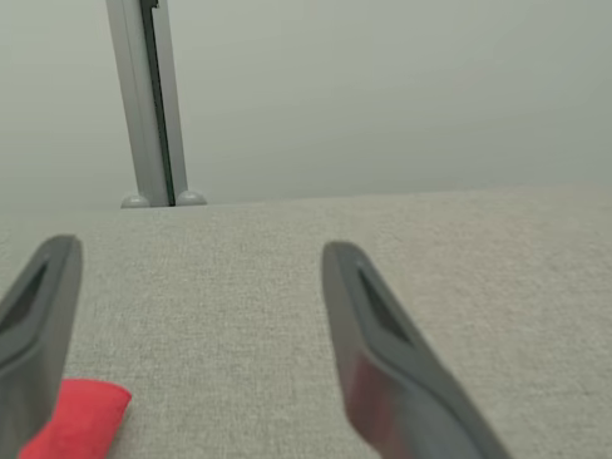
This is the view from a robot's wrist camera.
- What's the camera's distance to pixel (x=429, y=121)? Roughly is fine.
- 73 cm from the camera.
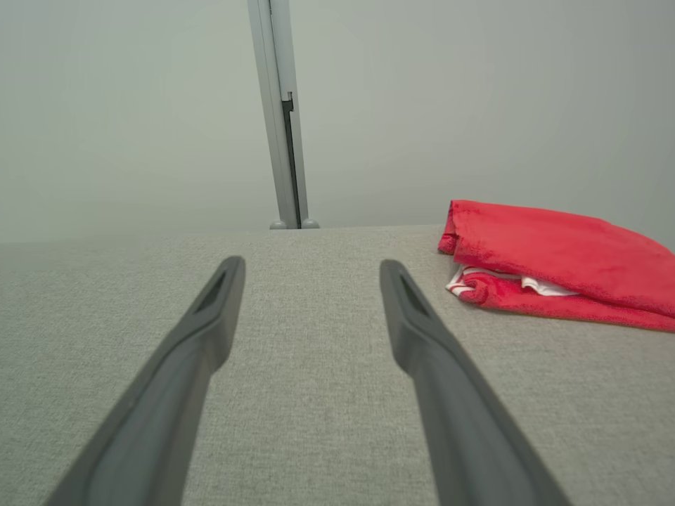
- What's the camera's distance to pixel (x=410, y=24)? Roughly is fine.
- 56 cm from the camera.
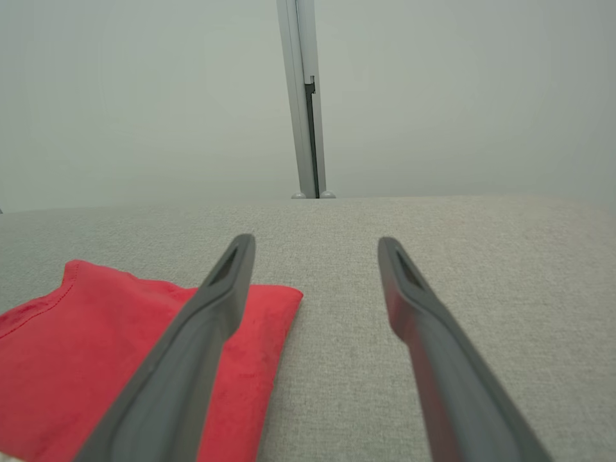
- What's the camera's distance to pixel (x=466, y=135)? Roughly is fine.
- 63 cm from the camera.
